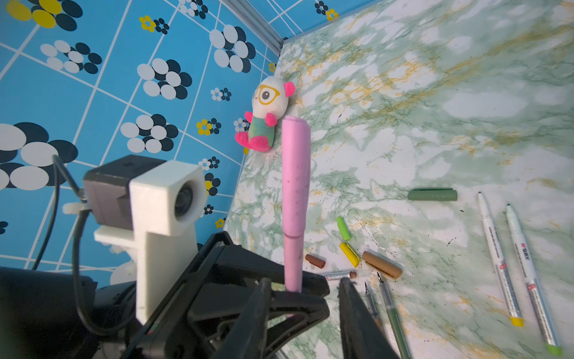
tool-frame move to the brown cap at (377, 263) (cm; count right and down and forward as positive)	11, 16, 15
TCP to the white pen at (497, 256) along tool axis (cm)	9
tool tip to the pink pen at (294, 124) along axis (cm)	2
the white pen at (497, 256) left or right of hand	right
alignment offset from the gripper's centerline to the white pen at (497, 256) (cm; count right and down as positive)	21, 9
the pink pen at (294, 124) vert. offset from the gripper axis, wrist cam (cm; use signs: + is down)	-7
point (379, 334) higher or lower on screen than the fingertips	lower
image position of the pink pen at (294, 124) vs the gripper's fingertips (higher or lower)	higher
